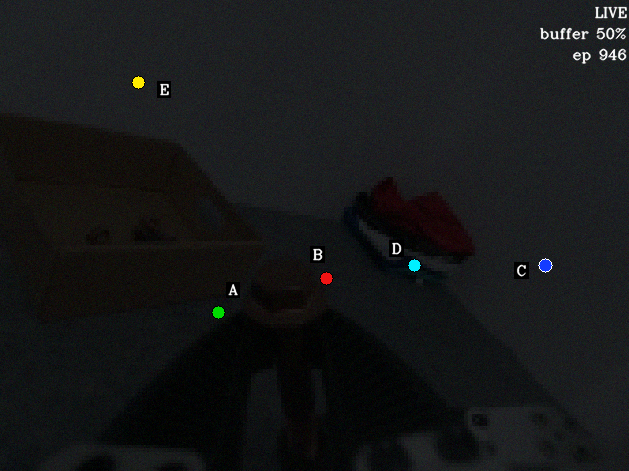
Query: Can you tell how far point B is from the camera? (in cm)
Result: 58.3
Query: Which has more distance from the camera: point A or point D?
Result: point D
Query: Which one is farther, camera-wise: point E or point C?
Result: point C
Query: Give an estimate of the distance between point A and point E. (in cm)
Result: 25.8
